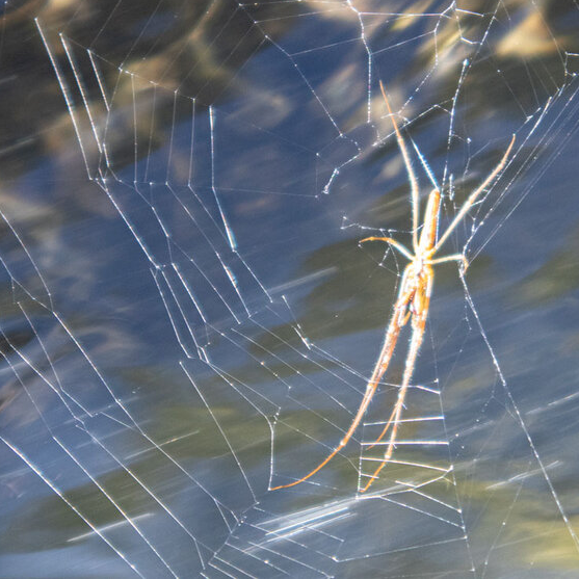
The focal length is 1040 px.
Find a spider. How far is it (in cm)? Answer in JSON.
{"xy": [409, 296], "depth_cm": 11.5}
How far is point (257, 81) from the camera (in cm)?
10.1
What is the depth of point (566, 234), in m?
0.11
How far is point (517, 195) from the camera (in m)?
0.11
